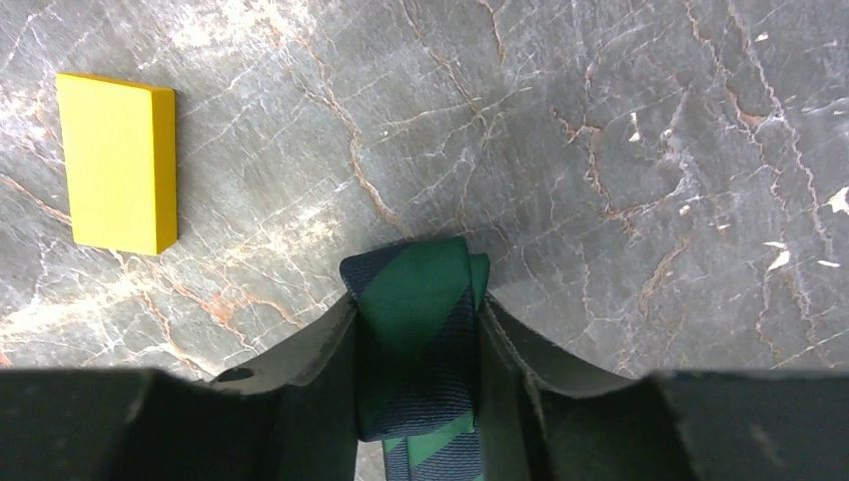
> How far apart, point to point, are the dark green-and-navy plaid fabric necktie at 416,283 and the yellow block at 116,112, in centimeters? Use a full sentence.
A string stretched from the dark green-and-navy plaid fabric necktie at 416,283 to the yellow block at 116,112 would measure 9.6 centimeters.
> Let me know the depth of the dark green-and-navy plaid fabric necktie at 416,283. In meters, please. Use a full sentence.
The depth of the dark green-and-navy plaid fabric necktie at 416,283 is 0.121 meters.
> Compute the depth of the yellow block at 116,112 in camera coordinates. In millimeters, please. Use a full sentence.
The camera sees the yellow block at 116,112 at a depth of 119 millimeters.
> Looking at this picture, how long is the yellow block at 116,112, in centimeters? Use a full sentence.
The length of the yellow block at 116,112 is about 5.0 centimeters.
